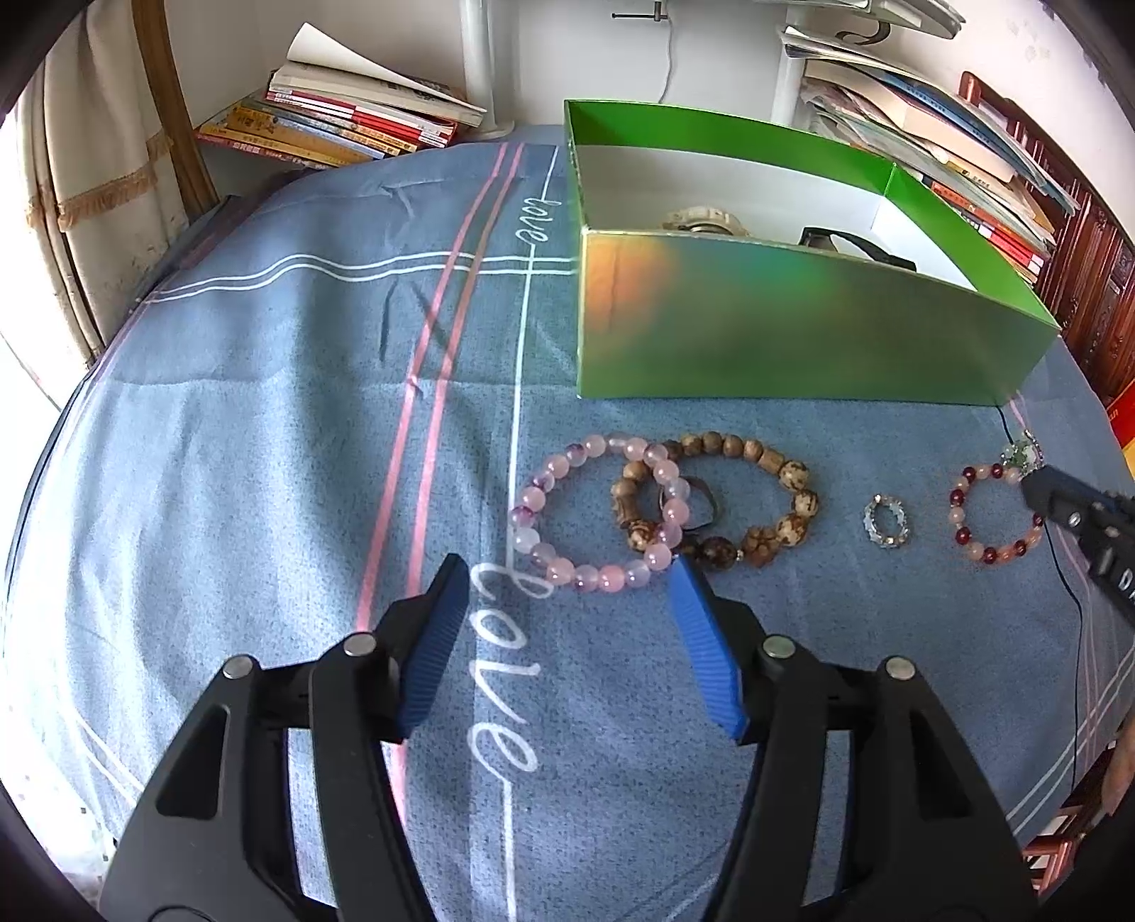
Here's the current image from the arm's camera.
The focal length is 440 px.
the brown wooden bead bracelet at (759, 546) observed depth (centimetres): 13.0
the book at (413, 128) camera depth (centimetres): 31.6
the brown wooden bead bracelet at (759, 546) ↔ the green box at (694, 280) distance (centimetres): 8.6
